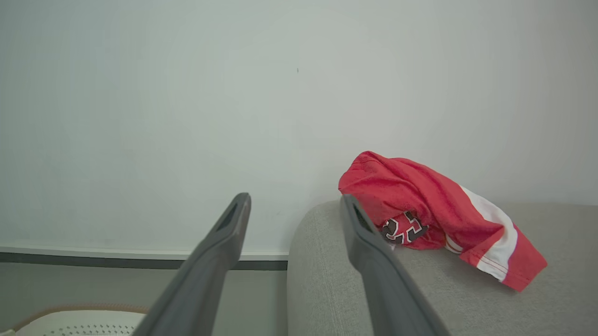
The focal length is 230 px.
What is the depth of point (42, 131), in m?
0.524
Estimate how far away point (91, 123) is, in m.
0.526
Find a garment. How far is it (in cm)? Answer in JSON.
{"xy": [428, 215], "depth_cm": 30.4}
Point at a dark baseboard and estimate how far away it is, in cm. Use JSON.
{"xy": [258, 265], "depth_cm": 73.4}
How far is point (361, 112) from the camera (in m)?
0.557
